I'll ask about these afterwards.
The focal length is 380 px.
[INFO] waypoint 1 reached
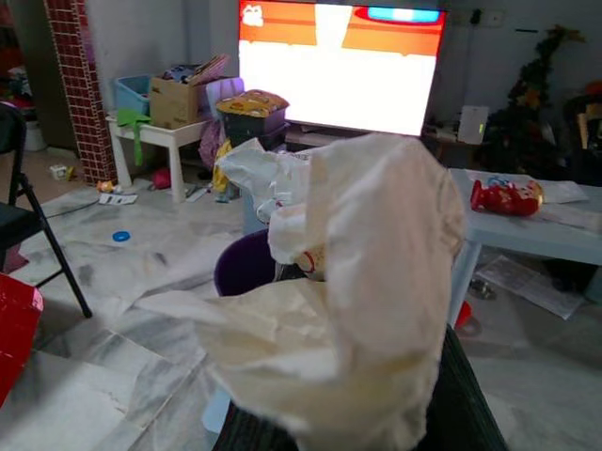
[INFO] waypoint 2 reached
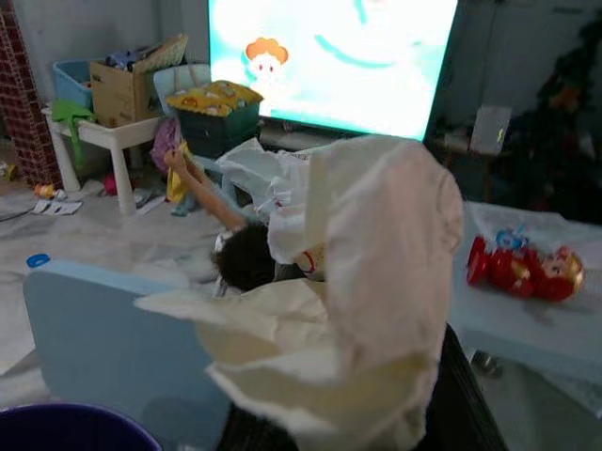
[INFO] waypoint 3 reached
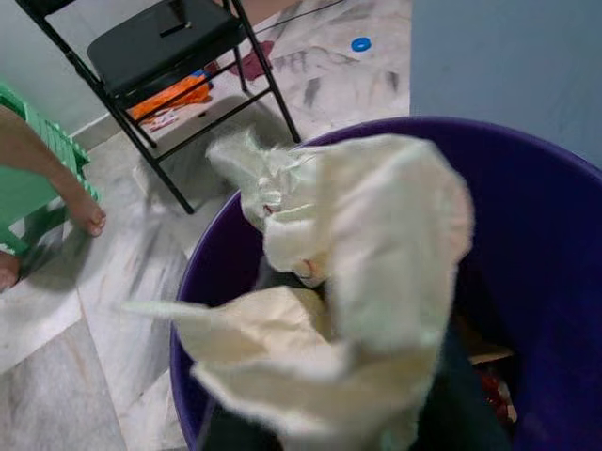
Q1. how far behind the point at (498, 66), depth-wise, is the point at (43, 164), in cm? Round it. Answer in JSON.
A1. {"estimate_cm": 66}

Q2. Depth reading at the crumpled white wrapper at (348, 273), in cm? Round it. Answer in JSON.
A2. {"estimate_cm": 7}

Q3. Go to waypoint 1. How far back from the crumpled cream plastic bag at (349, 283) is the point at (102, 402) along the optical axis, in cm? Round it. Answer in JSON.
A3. {"estimate_cm": 93}

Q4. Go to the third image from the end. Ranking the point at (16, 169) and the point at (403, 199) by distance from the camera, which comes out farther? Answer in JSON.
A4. {"estimate": "point at (16, 169)"}

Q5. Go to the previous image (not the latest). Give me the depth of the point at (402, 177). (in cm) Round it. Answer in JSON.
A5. {"estimate_cm": 6}

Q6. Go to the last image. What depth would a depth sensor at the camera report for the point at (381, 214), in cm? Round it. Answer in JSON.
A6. {"estimate_cm": 8}

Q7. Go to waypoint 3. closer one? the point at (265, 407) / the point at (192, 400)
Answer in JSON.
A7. {"estimate": "point at (265, 407)"}

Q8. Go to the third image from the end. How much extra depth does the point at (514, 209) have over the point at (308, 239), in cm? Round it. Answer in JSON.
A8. {"estimate_cm": 98}

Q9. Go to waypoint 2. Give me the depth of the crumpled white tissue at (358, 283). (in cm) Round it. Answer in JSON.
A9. {"estimate_cm": 6}

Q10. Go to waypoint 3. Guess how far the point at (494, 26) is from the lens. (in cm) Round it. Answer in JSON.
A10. {"estimate_cm": 31}

